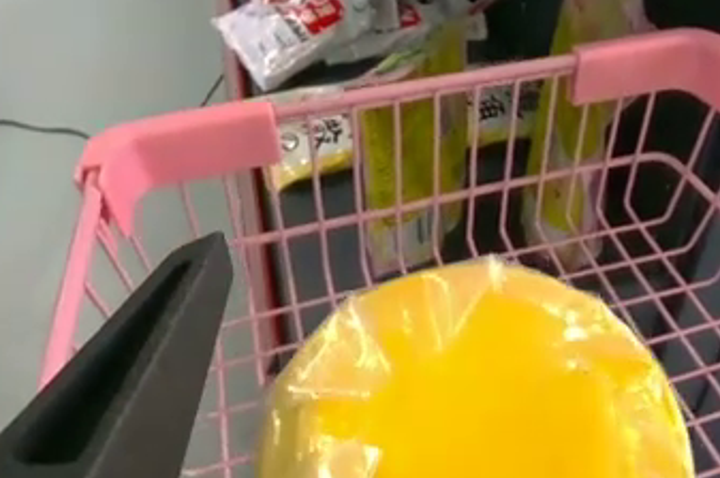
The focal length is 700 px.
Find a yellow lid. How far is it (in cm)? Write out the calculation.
Position in the image: (477, 470)
Edge pixels: (261, 452), (689, 452)
Apparent size = 689 - 261 = 428 px
Physical size: about 6.6 cm
Distance = focal length * physical size / apparent size = 700 * 6.6 / 428 = 10.8 cm
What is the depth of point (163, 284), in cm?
10.2
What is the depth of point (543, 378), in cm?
11.0
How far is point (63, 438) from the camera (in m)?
0.081
